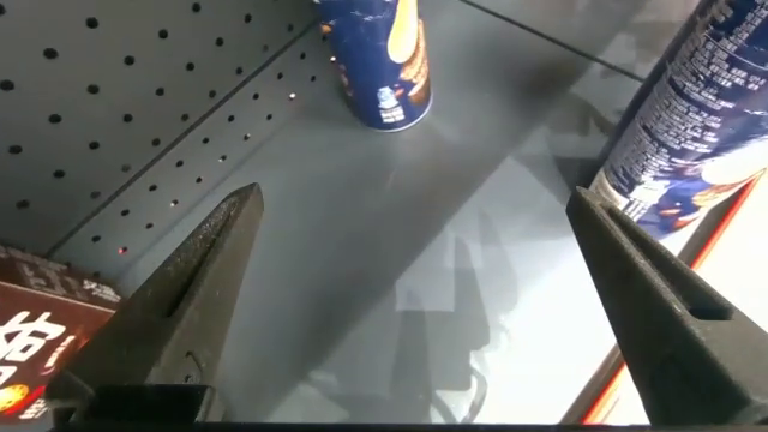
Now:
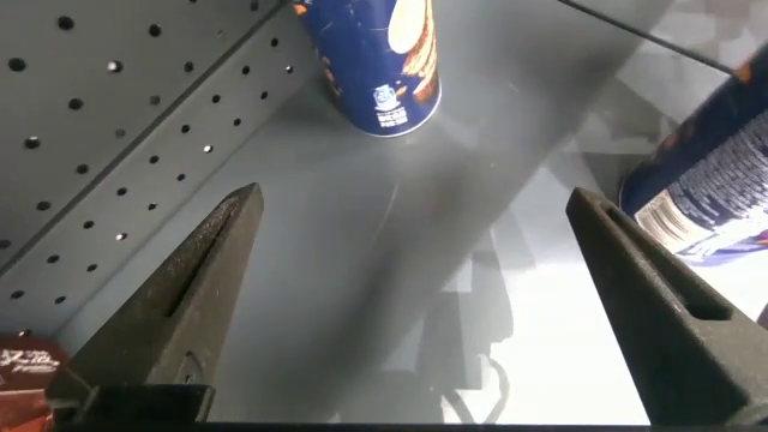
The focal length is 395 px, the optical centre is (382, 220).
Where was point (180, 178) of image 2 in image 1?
[222, 158]
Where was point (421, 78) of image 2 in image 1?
[415, 84]
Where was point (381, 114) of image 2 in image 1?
[383, 111]
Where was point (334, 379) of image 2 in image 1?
[338, 312]
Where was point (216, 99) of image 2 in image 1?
[256, 96]
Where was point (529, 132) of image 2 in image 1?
[500, 130]
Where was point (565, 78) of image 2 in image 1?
[531, 90]
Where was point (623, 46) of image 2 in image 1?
[575, 64]
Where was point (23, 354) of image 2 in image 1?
[97, 285]
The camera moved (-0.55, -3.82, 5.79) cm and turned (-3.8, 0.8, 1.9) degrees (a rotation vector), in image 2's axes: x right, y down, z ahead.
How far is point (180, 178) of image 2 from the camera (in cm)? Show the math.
Same point in image 1: (222, 158)
Lens distortion: small
Corrected for the turn = (222, 158) rotated by (3.8, -0.8, -1.9) degrees = (211, 136)
Disparity in y = 136 - 178 = -42 px
Pixels from centre = 136 - 220 = -84 px
Depth = (focal length · move down - pixels from centre · move ahead) / disparity = (395 · (-3.82) - (-84) · 5.79) / (-42) = (-1508.9 - (-486.36)) / (-42) = -1022.54 / (-42) = 24.3 cm
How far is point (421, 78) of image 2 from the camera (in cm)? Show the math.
Same point in image 1: (415, 84)
Lens distortion: small
Corrected for the turn = (415, 84) rotated by (3.8, -0.8, -1.9) degrees = (405, 53)
Disparity in y = 53 - 78 = -25 px
Pixels from centre = 53 - 220 = -167 px
Depth = (focal length · move down - pixels from centre · move ahead) / disparity = (395 · (-3.82) - (-167) · 5.79) / (-25) = (-1508.9 - (-966.93)) / (-25) = -541.97 / (-25) = 21.7 cm
